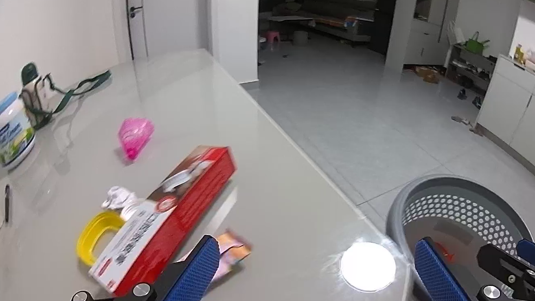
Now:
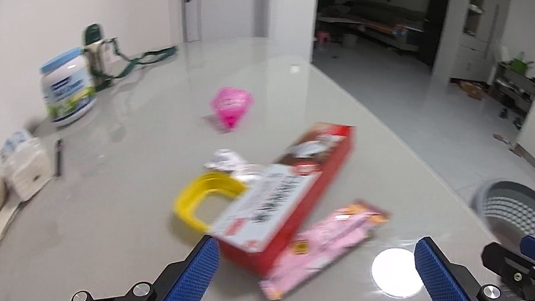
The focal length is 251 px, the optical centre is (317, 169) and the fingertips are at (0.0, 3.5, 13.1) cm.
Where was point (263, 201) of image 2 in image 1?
[127, 241]
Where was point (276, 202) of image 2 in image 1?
[134, 242]
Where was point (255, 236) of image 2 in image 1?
[114, 277]
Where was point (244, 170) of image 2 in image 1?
[129, 207]
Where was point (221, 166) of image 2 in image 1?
[112, 205]
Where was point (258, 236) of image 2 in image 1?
[115, 277]
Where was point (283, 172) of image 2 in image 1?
[149, 209]
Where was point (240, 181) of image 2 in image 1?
[124, 218]
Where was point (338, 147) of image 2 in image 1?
[205, 175]
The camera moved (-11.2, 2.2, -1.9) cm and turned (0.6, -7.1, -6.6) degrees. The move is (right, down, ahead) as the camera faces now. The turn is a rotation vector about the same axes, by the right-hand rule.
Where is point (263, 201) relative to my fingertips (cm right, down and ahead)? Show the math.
Match in image 1: (127, 241)
Lens distortion: too large to triangulate
Estimated depth ≈ 21.3 cm
Right of the camera = (x - centre x) · depth / focal length = (263 - 317) · 21.3 / 251 = -4.6 cm
Down from the camera = (y - centre y) · depth / focal length = (201 - 169) · 21.3 / 251 = 2.7 cm
From the fingertips = (right, down, depth) - fingertips = (-4.6, 2.7, 21.3) - (0.0, 3.5, 13.1) = (-4.6, -0.8, 8.2) cm
Between the fingers? no
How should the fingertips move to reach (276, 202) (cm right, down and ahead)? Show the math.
Match in image 1: (134, 242)
Lens distortion: too large to triangulate
Estimated depth ≈ 21.1 cm
Right of the camera = (x - centre x) · depth / focal length = (276 - 317) · 21.1 / 251 = -3.4 cm
Down from the camera = (y - centre y) · depth / focal length = (202 - 169) · 21.1 / 251 = 2.8 cm
From the fingertips = (right, down, depth) - fingertips = (-3.4, 2.8, 21.1) - (0.0, 3.5, 13.1) = (-3.4, -0.7, 8.0) cm
Between the fingers? no
